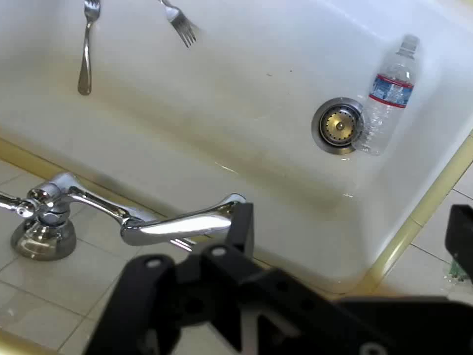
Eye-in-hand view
In a Ken Burns effect going from the drain @ (x=338, y=114) to the fork @ (x=84, y=85), does the view drift right or left? Answer: left
Suppose the robot picks up the drain @ (x=338, y=114), then the fork @ (x=84, y=85). Which way does its hand move between the picks, left or right? Answer: left
